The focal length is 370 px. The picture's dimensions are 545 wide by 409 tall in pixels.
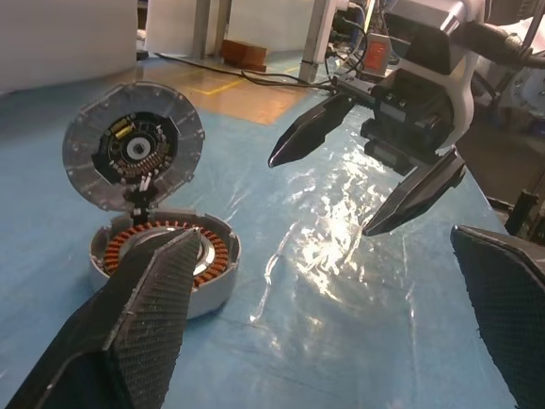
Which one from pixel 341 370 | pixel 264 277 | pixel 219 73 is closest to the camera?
pixel 341 370

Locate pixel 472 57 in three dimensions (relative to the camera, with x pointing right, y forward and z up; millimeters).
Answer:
(111, 201, 82)

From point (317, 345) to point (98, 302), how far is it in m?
0.182

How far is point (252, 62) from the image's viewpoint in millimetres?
1076

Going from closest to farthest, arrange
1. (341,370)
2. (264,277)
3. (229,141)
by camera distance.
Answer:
(341,370), (264,277), (229,141)

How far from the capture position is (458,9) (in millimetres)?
174

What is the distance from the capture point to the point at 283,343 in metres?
0.222

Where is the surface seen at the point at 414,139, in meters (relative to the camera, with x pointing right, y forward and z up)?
(0.089, 0.228, 0.041)

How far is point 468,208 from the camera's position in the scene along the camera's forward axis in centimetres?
44.2

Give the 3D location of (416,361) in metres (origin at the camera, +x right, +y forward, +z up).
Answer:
(0.088, 0.223, -0.096)

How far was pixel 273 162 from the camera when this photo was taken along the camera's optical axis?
22.4cm

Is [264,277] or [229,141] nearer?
[264,277]

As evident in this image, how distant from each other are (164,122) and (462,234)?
0.209 meters

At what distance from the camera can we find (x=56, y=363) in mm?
56

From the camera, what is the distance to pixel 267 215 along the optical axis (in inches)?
14.18

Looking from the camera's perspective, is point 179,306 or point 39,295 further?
point 39,295

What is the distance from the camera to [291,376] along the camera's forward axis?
203 millimetres

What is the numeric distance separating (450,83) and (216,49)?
1.058 metres

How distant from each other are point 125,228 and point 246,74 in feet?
2.656

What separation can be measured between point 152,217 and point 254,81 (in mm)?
734

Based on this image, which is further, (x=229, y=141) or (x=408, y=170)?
(x=229, y=141)

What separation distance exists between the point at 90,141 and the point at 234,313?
13.9 centimetres

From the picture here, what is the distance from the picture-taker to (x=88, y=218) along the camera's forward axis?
31.3 cm
